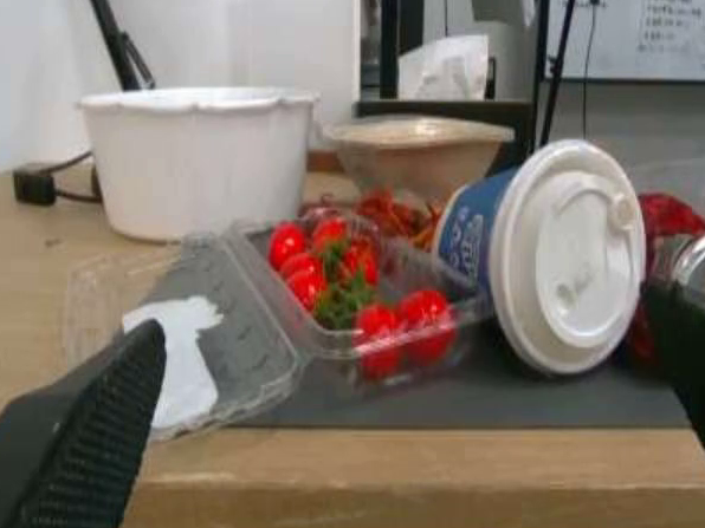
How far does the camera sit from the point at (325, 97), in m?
Its depth is about 0.790 m.
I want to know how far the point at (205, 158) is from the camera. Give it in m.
Estimated at 0.468 m.
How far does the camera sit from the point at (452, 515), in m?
The depth is 0.222 m.
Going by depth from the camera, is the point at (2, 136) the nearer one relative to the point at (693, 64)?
Yes
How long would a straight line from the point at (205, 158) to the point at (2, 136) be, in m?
Approximately 0.553 m.
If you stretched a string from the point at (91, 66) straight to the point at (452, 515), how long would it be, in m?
About 0.786 m, straight-line.
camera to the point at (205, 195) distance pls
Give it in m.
I'd say 0.478 m.
